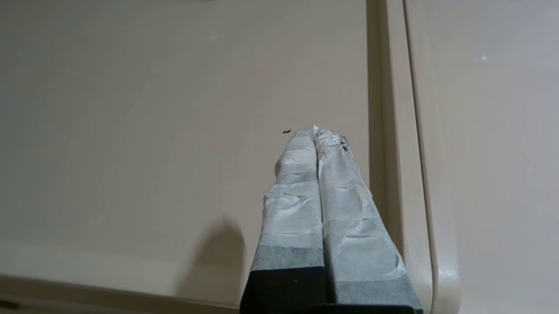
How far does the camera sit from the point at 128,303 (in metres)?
0.195

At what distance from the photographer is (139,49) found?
0.291 metres

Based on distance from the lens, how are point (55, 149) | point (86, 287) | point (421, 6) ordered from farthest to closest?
point (421, 6) > point (55, 149) > point (86, 287)

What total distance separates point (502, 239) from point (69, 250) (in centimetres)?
27.5

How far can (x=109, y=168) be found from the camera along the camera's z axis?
0.768 ft

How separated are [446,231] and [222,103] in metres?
0.182

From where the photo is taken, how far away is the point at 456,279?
17.1cm

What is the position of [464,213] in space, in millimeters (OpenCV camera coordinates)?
(125, 38, 219)

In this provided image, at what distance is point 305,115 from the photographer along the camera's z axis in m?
0.258

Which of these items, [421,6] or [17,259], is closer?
[17,259]

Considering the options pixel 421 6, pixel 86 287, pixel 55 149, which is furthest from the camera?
pixel 421 6

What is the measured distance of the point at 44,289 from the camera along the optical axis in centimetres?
19.9

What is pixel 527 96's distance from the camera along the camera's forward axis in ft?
0.888

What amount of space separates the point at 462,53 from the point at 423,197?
0.579ft

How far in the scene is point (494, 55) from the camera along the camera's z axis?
0.294 metres

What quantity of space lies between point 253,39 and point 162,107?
0.340ft

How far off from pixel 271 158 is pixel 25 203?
166 millimetres

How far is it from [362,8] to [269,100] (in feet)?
0.481

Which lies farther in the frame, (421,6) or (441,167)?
(421,6)

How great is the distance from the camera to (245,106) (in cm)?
26.1

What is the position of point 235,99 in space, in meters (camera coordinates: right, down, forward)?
(-0.035, -0.046, 0.265)

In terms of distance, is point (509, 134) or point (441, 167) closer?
point (441, 167)

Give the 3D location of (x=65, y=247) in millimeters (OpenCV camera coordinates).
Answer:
(-132, 56, 207)
